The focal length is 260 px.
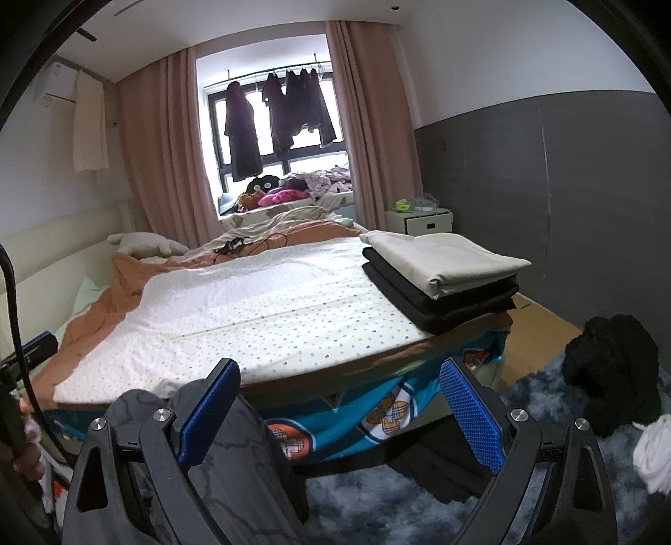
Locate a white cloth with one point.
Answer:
[654, 449]

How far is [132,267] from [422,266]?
1.528 metres

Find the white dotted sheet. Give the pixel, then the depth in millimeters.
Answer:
(268,310), 731 millimeters

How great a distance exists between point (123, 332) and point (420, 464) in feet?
3.774

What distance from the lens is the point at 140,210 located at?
171.7cm

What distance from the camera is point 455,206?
71.30 inches

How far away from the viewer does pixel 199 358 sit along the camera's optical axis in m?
0.542

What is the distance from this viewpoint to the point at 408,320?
1.875 ft

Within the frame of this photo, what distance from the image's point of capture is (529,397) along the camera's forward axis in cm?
67.9

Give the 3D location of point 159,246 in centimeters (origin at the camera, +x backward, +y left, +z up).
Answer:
(-140.6, 121.1, 27.4)

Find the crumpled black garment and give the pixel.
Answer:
[612, 360]

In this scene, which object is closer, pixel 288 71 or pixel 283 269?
pixel 283 269

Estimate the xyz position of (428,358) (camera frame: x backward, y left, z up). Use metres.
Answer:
(-0.551, -0.201, -0.162)

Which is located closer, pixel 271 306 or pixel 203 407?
pixel 203 407

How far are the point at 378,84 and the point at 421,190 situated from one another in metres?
1.082

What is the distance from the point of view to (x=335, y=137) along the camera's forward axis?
7.256ft

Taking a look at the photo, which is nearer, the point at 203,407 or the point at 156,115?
the point at 203,407

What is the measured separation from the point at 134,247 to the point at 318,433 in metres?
1.537

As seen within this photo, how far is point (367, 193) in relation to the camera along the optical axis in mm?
2065

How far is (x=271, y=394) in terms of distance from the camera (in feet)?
1.697
